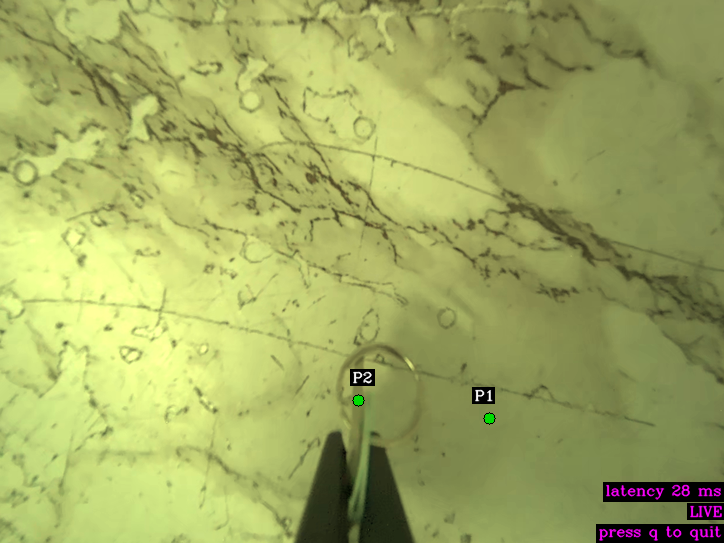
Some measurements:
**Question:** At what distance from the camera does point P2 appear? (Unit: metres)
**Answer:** 0.112

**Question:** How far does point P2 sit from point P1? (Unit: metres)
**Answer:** 0.040

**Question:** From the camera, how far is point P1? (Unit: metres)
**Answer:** 0.120

